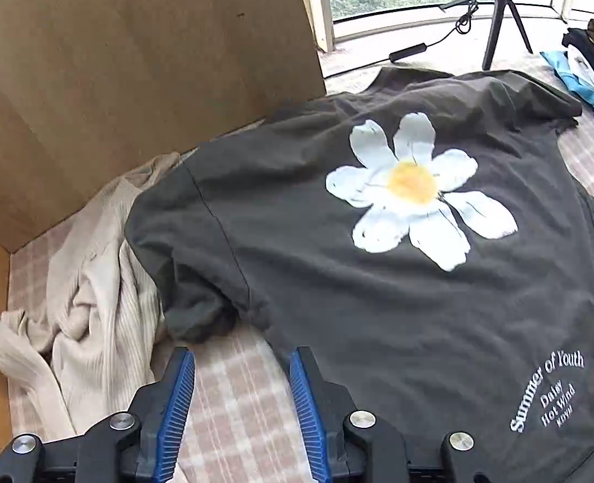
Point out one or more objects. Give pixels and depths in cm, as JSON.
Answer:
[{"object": "pink-checked cloth", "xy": [248, 411], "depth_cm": 25.5}, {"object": "dark grey T-shirt", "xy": [412, 279], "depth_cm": 29.1}, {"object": "big white daisy", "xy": [414, 184], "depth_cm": 34.4}, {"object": "cream ribbed garment", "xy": [95, 301], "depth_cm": 26.0}]

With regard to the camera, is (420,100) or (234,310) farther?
(420,100)

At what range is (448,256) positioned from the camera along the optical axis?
0.30 meters

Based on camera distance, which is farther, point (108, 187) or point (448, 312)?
point (108, 187)

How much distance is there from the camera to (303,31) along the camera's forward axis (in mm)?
364

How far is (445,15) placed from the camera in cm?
54.3

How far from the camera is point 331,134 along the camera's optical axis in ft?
1.26

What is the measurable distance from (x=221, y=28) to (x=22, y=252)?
1.347 feet

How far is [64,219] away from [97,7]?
0.937ft

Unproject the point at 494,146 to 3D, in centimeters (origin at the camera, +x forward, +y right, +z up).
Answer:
(35.9, 25.2, 12.2)

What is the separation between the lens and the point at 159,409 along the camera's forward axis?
7.5 centimetres

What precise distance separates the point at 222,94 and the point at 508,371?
426 mm

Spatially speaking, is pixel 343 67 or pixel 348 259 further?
pixel 343 67

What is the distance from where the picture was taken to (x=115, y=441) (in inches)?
2.32

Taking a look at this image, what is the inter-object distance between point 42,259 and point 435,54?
0.68 m

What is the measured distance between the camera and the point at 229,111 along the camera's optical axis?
1.297 feet

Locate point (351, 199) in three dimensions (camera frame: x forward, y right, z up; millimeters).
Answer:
(341, 56, 43)

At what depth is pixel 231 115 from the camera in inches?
15.73
